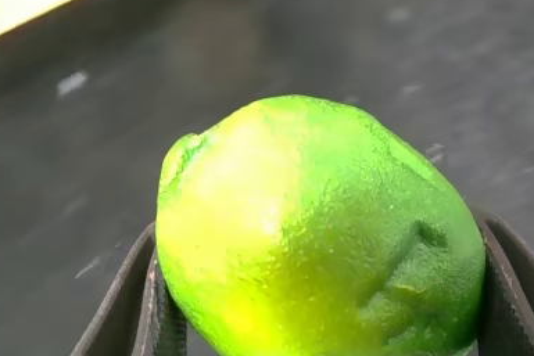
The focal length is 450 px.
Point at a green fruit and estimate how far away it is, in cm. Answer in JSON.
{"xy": [322, 244], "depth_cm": 7.5}
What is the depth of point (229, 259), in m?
0.078
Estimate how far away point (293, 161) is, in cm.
7.7
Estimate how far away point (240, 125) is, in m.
0.082
